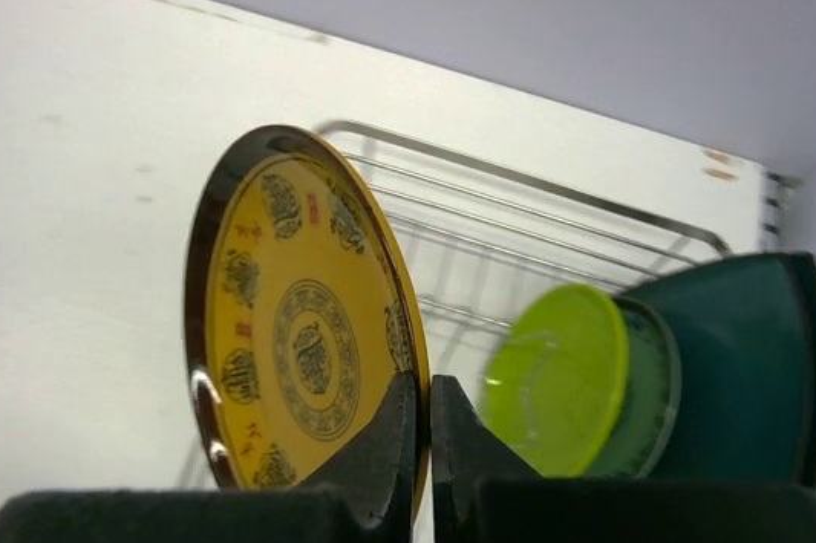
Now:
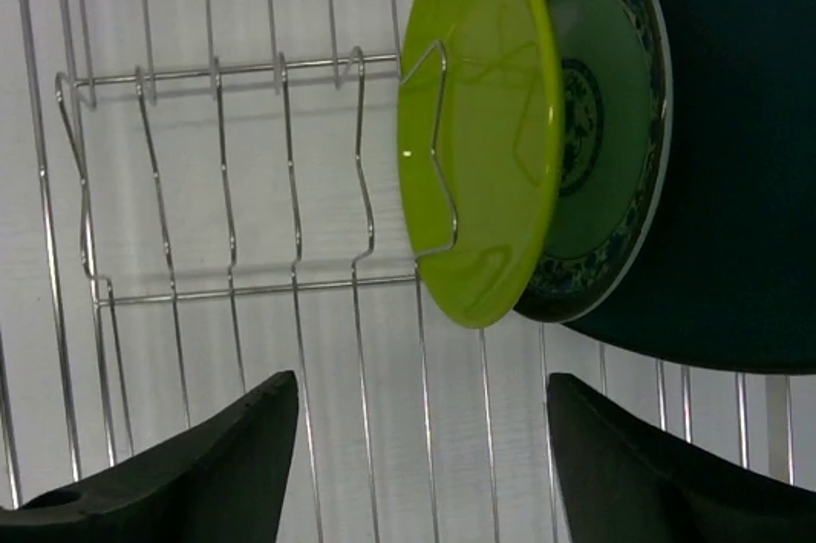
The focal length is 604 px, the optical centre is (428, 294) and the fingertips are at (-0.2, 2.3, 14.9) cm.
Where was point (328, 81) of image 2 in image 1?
[457, 322]
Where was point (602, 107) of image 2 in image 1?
[631, 400]
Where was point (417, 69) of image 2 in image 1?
[525, 339]
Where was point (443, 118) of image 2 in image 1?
[539, 374]
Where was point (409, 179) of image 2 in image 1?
[491, 397]
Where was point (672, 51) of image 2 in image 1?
[683, 384]
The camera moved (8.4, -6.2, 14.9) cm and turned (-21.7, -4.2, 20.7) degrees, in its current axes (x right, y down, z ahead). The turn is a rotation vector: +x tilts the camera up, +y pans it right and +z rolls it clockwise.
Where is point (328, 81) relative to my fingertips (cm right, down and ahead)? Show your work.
In image 1: (457, 322)
Lens distortion: small
Without the rotation = (457, 322) rotated by (21.7, 4.2, -20.7) degrees = (470, 68)
Parallax in x = 470 - 328 = 142 px
Pixels from centre = 470 - 428 = 42 px
Depth = (focal length * move right - pixels from centre * move ahead) / parallax = (604 * 8.4 - 42 * 14.9) / 142 = (5073.6 - 625.8) / 142 = 4447.8 / 142 = 31.3 cm
Right of the camera = (x - centre x) * depth / focal length = (328 - 428) * 31.3 / 604 = -5.2 cm
Down from the camera = (y - centre y) * depth / focal length = (81 - 294) * 31.3 / 604 = -11.0 cm
Offset = (right, down, depth) - fingertips = (-5.2, -11.0, 31.3) - (-0.2, 2.3, 14.9) = (-5.0, -13.3, 16.4) cm
Between the fingers? no
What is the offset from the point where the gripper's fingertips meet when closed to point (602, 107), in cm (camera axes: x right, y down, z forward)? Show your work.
In image 1: (631, 400)
Lens distortion: small
Without the rotation = (631, 400) rotated by (21.7, 4.2, -20.7) degrees = (671, 80)
Parallax in x = 671 - 602 = 69 px
Pixels from centre = 671 - 428 = 243 px
Depth = (focal length * move right - pixels from centre * move ahead) / parallax = (604 * 8.4 - 243 * 14.9) / 69 = (5073.6 - 3620.7) / 69 = 1452.9 / 69 = 21.1 cm
Right of the camera = (x - centre x) * depth / focal length = (602 - 428) * 21.1 / 604 = 6.1 cm
Down from the camera = (y - centre y) * depth / focal length = (107 - 294) * 21.1 / 604 = -6.5 cm
Offset = (right, down, depth) - fingertips = (6.1, -6.5, 21.1) - (-0.2, 2.3, 14.9) = (6.3, -8.8, 6.2) cm
Between the fingers? no
